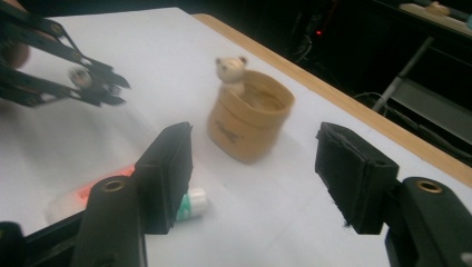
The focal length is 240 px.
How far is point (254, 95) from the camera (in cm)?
28.0
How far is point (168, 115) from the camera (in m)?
0.307
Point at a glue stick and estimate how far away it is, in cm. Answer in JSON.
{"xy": [192, 203], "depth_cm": 20.1}
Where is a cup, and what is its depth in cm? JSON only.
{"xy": [251, 119], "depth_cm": 23.2}
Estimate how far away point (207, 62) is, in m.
0.426
